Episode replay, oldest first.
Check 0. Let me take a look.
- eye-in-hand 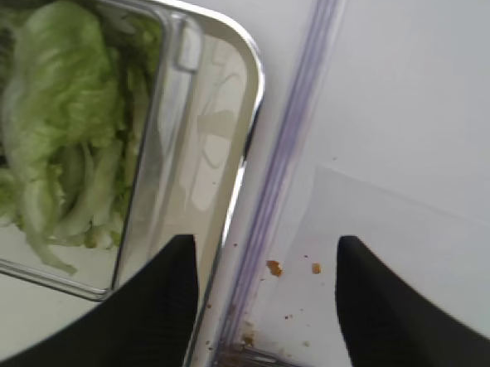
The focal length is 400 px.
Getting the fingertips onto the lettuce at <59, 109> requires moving 0.09 m to the left, 0.03 m up and 0.07 m forward.
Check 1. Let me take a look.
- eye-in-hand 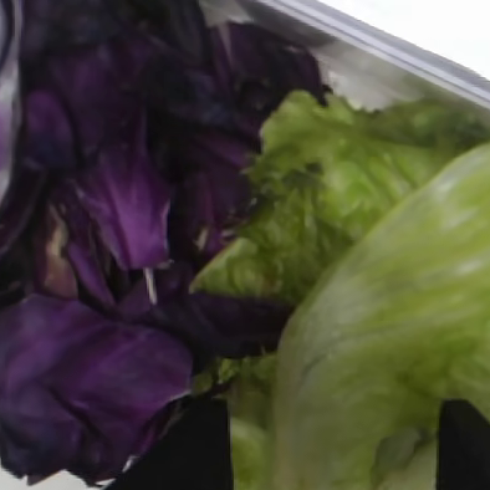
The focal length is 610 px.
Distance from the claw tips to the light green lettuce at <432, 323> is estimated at 0.03 m.
